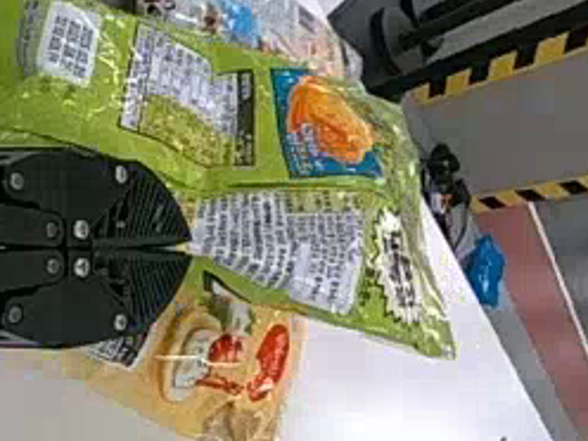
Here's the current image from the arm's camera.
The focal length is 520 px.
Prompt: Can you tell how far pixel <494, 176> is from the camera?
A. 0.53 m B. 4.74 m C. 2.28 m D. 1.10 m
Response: C

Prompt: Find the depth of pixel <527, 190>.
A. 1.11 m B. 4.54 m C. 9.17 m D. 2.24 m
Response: D

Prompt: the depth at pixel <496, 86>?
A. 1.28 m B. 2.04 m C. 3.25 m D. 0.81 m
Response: B

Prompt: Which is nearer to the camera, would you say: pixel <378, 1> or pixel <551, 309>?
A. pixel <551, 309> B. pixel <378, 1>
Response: B

